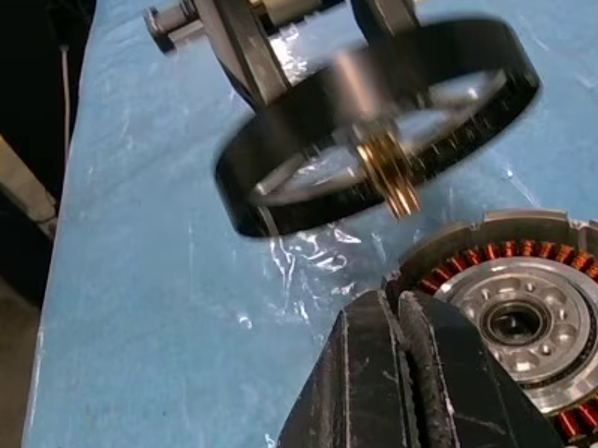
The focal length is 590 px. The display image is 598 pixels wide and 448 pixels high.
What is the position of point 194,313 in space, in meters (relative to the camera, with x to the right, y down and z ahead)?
(-0.048, 0.042, 0.274)

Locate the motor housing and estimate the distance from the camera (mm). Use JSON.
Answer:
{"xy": [559, 346], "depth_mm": 165}

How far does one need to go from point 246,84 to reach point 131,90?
360mm

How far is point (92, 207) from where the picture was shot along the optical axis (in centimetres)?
37.4

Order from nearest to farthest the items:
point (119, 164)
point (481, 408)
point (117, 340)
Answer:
1. point (481, 408)
2. point (117, 340)
3. point (119, 164)

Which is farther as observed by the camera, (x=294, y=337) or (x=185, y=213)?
(x=185, y=213)

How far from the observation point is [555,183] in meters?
0.255

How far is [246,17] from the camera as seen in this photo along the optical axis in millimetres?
167

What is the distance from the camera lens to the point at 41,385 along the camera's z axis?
27.2cm

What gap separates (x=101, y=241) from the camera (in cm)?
34.2

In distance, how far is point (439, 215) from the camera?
0.264 meters

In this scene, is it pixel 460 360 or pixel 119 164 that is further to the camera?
pixel 119 164

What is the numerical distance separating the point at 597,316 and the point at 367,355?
0.123 metres

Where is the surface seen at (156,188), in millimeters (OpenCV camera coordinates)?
(-86, -21, 366)

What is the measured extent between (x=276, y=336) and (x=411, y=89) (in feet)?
0.486

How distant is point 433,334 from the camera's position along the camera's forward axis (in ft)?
0.253

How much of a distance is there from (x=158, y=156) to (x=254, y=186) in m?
0.268

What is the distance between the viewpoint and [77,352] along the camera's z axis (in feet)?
0.918
